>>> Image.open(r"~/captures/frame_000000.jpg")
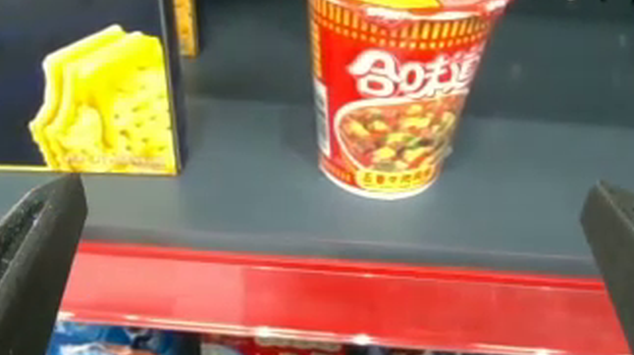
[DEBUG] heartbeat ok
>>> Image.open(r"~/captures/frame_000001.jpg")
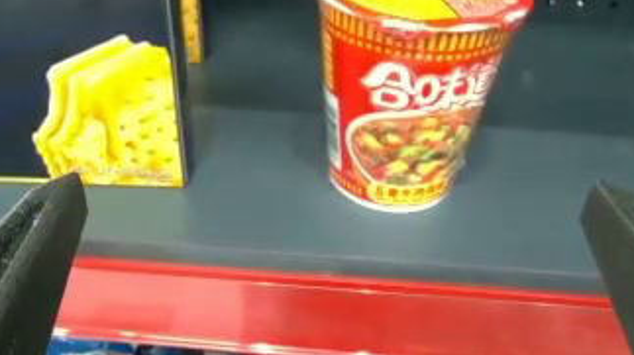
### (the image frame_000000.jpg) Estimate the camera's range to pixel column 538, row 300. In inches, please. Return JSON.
{"result_in": 11.4}

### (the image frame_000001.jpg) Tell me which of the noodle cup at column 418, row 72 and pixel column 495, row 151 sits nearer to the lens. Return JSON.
{"result": "noodle cup at column 418, row 72"}

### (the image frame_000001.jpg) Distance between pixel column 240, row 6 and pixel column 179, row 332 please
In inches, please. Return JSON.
{"result_in": 11.2}

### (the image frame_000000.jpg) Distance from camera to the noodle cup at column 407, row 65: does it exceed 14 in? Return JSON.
{"result": false}

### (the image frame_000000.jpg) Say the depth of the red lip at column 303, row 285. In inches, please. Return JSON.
{"result_in": 11.4}

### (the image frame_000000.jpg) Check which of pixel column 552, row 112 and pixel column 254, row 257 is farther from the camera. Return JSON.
{"result": "pixel column 552, row 112"}

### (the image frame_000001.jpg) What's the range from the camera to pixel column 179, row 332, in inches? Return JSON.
{"result_in": 11.2}

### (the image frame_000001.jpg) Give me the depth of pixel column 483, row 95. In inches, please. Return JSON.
{"result_in": 11.2}

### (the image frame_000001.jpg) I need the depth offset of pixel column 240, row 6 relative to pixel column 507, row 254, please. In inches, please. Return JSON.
{"result_in": 7.9}

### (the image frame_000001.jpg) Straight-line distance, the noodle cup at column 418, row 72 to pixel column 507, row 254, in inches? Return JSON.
{"result_in": 3.7}

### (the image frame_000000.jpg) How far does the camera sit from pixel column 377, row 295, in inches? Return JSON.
{"result_in": 11.4}

